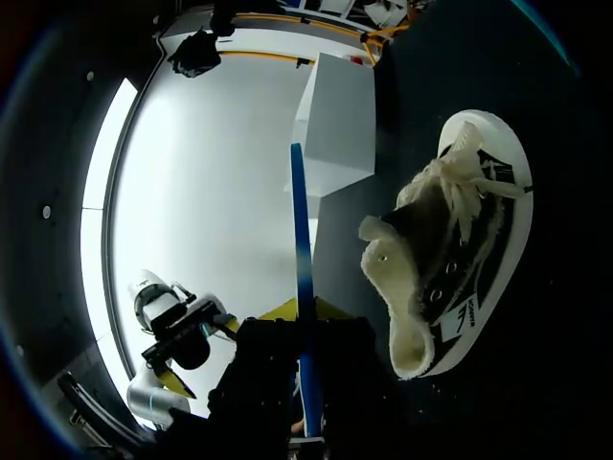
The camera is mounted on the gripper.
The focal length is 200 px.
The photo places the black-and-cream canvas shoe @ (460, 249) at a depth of 97 mm.
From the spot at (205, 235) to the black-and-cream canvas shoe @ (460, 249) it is 1632 mm.
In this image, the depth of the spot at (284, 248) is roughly 1585 mm.
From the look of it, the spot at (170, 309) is 212 mm from the camera.
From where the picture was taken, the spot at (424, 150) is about 228 mm away.
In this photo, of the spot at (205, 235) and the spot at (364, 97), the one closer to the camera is the spot at (364, 97).
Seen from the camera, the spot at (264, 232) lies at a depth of 1548 mm.
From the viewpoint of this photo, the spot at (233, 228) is 1499 mm away.
